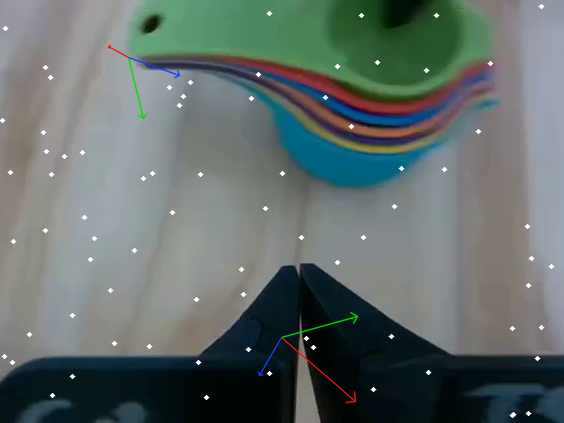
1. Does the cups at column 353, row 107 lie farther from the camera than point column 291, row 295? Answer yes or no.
yes
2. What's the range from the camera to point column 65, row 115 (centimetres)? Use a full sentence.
Along the camera's viewing axis, point column 65, row 115 is 20.6 cm out.
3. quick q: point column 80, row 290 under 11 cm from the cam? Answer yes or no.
no
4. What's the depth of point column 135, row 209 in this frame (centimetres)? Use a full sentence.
In camera coordinates, point column 135, row 209 has a depth of 19.5 cm.
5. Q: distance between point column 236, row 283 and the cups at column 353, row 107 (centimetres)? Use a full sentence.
The Euclidean distance from point column 236, row 283 to the cups at column 353, row 107 measures 9.9 cm.
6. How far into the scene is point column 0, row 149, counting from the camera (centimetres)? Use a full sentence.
Point column 0, row 149 is at a depth of 19.9 cm.
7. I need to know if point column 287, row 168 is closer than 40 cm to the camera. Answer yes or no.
yes
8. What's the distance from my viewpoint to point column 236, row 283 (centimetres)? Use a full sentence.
From where the picture was taken, point column 236, row 283 is about 18.7 cm away.
